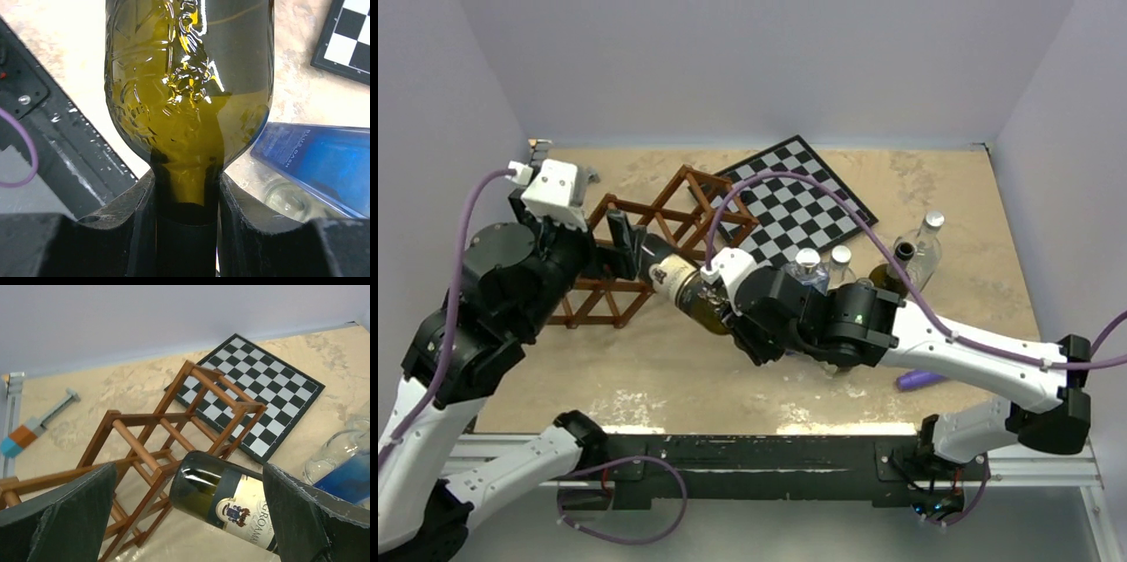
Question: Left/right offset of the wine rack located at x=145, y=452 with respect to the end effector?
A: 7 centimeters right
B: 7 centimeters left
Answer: B

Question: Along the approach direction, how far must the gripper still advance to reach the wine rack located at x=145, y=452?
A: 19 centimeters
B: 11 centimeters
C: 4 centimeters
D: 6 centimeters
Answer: B

